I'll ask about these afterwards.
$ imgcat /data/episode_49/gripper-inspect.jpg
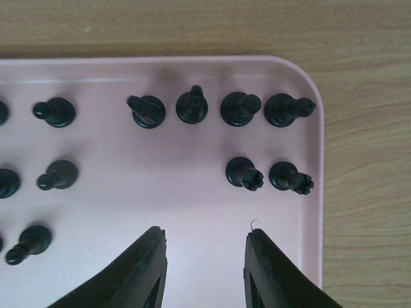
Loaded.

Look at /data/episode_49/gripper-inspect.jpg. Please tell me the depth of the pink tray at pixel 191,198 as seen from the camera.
around 0.149 m
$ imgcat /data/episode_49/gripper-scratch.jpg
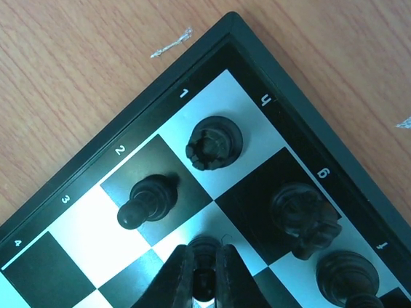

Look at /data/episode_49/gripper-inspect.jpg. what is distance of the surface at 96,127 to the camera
around 0.137 m
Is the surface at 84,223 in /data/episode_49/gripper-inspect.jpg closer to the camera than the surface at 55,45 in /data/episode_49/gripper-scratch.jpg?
no
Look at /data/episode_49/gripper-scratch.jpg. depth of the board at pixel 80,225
around 0.112 m
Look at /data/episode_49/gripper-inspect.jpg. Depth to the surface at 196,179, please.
around 0.147 m
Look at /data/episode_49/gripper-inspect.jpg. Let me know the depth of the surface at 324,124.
around 0.158 m
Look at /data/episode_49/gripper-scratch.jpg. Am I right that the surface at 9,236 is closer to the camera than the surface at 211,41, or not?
no
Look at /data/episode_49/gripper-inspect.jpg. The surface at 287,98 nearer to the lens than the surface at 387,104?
yes
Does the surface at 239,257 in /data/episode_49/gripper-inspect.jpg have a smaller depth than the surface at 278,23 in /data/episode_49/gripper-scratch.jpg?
no
